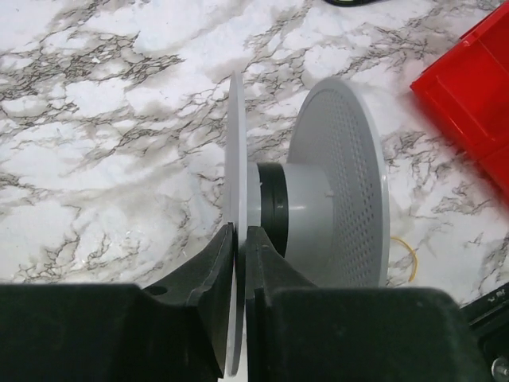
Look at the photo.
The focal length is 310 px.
Should you shift left or right to be lined up with the red box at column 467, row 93?
right
Along the approach axis, how far is the red box ahead of the jaws in cm?
29.3 centimeters
Would a move to the left bring the gripper in line with the reel?
no
1.6 centimeters forward along the gripper axis — would that still leave it short of the reel?
yes
